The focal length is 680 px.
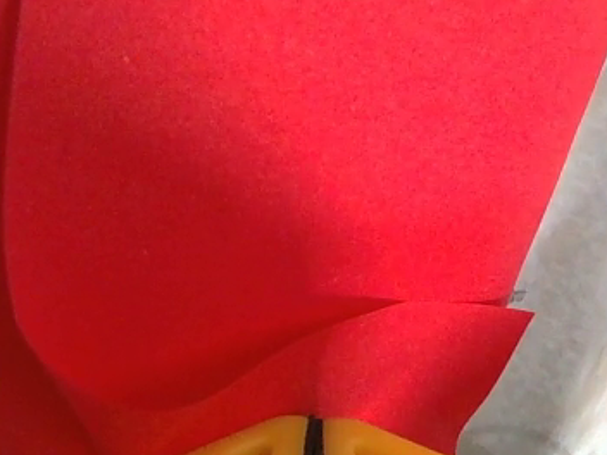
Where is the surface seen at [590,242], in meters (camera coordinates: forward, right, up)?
(0.150, 0.064, -0.003)

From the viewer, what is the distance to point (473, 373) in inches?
4.84

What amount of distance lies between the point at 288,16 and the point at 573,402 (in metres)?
0.151

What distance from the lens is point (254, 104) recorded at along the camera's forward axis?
0.070m

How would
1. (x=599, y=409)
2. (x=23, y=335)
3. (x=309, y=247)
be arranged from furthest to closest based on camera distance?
(x=599, y=409)
(x=309, y=247)
(x=23, y=335)

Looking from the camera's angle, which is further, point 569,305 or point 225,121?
point 569,305

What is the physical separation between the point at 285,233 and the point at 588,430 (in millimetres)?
161

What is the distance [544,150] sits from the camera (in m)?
0.115

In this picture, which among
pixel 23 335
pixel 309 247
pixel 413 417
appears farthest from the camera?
pixel 413 417

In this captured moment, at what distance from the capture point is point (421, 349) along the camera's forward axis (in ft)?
0.355

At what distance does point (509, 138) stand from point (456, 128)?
0.016 metres

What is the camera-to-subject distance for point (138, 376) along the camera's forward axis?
7.2 centimetres

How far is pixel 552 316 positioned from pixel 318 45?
10.1 centimetres

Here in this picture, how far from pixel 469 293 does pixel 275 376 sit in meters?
0.043

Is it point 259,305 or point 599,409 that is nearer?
point 259,305

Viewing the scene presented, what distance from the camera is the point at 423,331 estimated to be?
106mm

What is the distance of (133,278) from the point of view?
0.221 feet

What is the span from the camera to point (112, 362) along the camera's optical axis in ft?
0.227

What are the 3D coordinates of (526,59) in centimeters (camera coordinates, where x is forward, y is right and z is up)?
(10.1, 3.4, 2.5)

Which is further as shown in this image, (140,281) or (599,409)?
(599,409)

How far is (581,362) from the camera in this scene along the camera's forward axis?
0.574ft

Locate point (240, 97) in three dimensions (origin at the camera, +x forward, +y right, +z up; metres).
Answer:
(0.068, -0.006, 0.013)
